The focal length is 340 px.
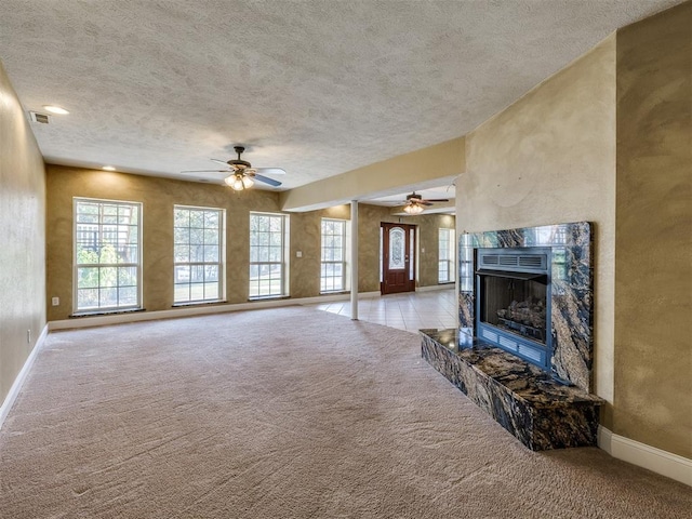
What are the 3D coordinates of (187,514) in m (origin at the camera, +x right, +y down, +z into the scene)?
(-0.77, 1.24, 1.67)

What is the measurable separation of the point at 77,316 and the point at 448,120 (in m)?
6.40

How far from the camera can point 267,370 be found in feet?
12.1

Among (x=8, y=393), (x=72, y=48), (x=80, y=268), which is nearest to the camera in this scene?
(x=72, y=48)

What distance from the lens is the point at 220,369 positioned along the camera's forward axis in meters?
3.71

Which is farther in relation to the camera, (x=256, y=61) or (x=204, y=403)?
(x=204, y=403)

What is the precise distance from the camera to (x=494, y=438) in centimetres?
235

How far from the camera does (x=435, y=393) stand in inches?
122

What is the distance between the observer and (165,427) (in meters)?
2.49

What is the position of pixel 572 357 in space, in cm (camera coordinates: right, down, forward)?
(162, 70, 244)

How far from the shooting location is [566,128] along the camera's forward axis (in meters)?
2.53

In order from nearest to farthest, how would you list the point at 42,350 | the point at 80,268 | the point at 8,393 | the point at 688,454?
1. the point at 688,454
2. the point at 8,393
3. the point at 42,350
4. the point at 80,268

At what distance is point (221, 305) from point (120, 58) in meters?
5.38

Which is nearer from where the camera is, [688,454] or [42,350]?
[688,454]

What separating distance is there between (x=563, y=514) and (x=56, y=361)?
4.93 m

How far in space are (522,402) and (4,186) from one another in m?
4.15

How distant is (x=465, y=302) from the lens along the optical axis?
3.88 metres

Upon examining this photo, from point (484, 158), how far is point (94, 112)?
3.96 meters

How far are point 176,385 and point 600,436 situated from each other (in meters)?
3.44

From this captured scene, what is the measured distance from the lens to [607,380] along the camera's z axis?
86.7 inches

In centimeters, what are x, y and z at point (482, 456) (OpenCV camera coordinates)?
(86, 124, 215)

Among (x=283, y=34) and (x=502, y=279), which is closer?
(x=283, y=34)

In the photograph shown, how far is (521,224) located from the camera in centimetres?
300
